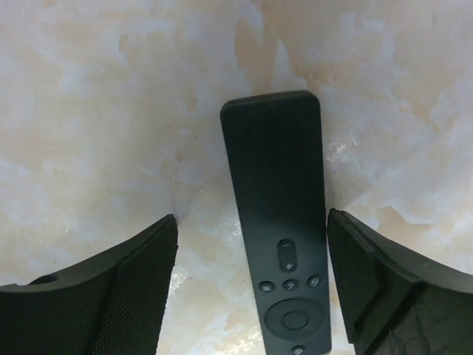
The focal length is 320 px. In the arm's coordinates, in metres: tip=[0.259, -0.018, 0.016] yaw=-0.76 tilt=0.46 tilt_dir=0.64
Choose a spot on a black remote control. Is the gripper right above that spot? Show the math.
Black remote control: at (281, 222)
Spot straight below the gripper: (256, 219)
Offset right in the image: about 0.011 m
Offset up in the image: about 0.002 m
Image right, in the arm's axes = (cos(yaw), sin(yaw)) = (cos(-0.76), sin(-0.76)) = (0.725, -0.689)
Image up, in the arm's axes = (-sin(yaw), cos(yaw)) = (0.689, 0.725)
Move = offset right * image right + offset up * image up = 0.011 * (0.725, -0.689) + 0.002 * (0.689, 0.725) = (0.009, -0.006) m
Target = tip + move = (0.259, -0.018) + (0.009, -0.006) = (0.268, -0.024) m
Distance to move = sqrt(0.009^2 + (-0.006)^2) = 0.011 m
Lined up (within 0.02 m)? 0.011 < 0.02, so yes
